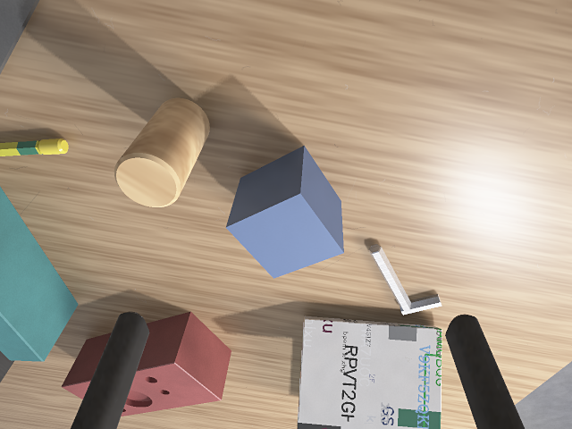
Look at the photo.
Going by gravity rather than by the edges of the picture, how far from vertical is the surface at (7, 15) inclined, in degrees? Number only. 90
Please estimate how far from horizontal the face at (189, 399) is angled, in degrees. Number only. 0
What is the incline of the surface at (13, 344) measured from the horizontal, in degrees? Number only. 0
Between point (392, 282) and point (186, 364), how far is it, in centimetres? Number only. 14.4
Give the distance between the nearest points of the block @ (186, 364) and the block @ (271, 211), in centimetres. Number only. 10.8
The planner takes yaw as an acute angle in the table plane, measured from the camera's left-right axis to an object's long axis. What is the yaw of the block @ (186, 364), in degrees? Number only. 27
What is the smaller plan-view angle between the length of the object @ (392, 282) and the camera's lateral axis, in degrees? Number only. 61
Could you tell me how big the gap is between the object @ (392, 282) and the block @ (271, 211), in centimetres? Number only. 3.7
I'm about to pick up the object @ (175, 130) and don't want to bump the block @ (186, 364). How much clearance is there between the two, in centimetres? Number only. 13.7
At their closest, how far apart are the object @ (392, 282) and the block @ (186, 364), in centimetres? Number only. 13.7
